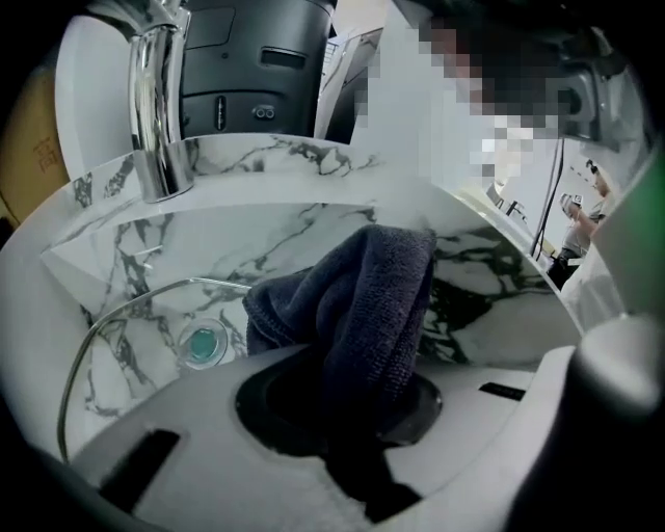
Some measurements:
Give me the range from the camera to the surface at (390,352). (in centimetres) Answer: 6.4 cm.
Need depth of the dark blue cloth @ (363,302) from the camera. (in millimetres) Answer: 70 mm.
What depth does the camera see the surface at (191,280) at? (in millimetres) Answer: 121 mm.
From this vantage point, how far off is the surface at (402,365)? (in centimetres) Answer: 6.3 cm.
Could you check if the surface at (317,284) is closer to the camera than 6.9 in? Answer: Yes.
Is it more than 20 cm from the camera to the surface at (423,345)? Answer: No.
